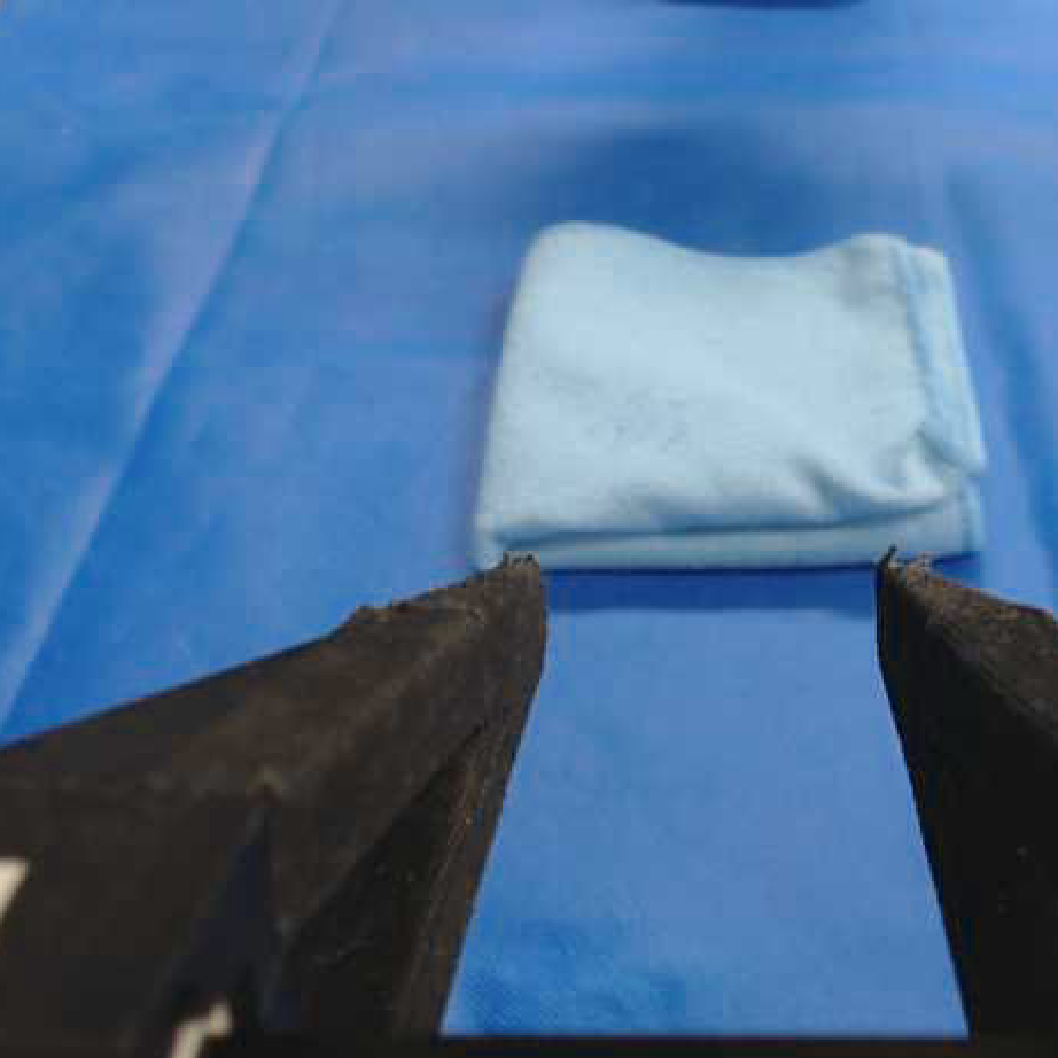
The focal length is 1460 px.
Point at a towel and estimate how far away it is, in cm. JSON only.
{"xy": [701, 411], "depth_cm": 43.4}
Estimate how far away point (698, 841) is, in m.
0.348
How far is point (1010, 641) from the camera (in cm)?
12.6
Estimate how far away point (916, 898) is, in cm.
33.5
